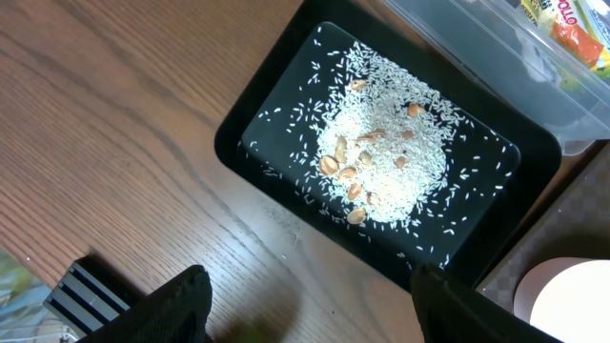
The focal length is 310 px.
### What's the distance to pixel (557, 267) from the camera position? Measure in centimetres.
27.9 centimetres

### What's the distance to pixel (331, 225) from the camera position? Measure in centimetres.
31.5 centimetres

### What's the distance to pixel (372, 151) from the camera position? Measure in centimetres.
31.2 centimetres

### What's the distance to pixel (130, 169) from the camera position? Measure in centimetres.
33.2 centimetres

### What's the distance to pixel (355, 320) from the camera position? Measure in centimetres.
32.3 centimetres

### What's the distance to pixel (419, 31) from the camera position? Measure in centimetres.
30.5 centimetres

